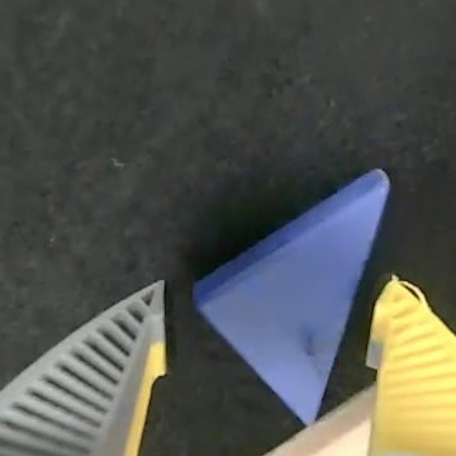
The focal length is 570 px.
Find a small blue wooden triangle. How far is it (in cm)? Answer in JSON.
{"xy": [298, 295], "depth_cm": 12.1}
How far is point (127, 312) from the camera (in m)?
0.11
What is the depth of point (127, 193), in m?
0.11
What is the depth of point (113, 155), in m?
0.11
